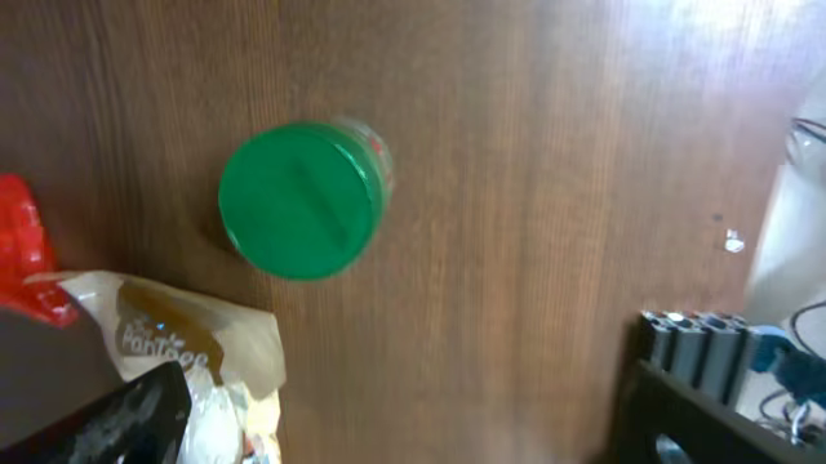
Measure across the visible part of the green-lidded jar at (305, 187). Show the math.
True size ≈ 6.5 cm
Edge pixels: (299, 123), (314, 277)
Size in pixels = √((314 - 299)² + (277 - 123)²) = 155 px
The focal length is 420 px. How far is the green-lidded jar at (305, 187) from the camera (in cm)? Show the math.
Depth = focal length × true size / size in pixels = 420 × 6.5 / 155 = 17.6 cm
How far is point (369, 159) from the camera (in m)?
0.186
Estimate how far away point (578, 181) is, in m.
0.246
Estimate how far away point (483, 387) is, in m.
0.295
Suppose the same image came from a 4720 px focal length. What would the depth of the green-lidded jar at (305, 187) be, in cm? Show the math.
Depth = focal length × true size / size in pixels = 4720 × 6.5 / 155 = 197.9 cm
